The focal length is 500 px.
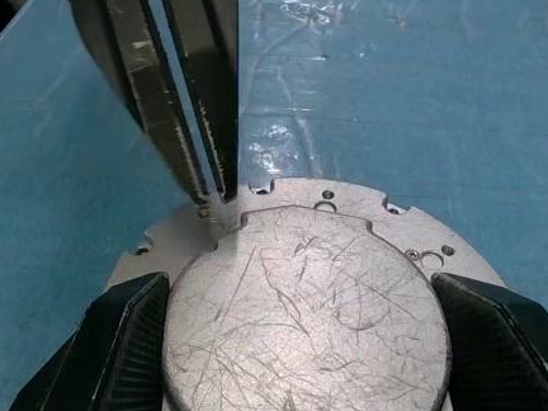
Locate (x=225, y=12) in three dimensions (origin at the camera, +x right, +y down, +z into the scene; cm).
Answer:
(-0.9, -3.7, 9.7)

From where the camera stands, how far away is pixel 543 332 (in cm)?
7.4

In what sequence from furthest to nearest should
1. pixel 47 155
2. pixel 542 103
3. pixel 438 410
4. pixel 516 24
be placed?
pixel 516 24 → pixel 542 103 → pixel 47 155 → pixel 438 410

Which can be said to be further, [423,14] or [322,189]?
[423,14]

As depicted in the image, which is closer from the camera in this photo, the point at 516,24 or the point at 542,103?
the point at 542,103

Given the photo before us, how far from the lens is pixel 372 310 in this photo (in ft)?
0.296

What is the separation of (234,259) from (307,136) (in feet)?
0.365

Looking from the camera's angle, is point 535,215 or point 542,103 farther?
point 542,103

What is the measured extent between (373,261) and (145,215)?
0.094 m

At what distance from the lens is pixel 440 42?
25.1cm

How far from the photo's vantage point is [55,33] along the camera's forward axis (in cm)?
25.0

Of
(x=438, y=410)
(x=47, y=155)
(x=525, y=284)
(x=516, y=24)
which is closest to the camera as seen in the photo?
(x=438, y=410)

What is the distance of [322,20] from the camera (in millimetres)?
262

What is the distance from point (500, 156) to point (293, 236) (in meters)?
0.125

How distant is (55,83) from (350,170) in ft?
0.450

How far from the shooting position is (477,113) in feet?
0.697

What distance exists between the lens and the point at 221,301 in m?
0.091

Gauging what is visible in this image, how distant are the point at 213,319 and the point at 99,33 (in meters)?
0.056

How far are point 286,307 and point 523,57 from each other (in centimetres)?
20.9

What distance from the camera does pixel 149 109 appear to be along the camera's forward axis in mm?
90

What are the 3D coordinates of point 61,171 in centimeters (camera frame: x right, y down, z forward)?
(-7.9, -1.2, 18.1)

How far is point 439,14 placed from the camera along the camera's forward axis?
0.270 meters

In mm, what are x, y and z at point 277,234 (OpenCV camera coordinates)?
(1, 6, 102)
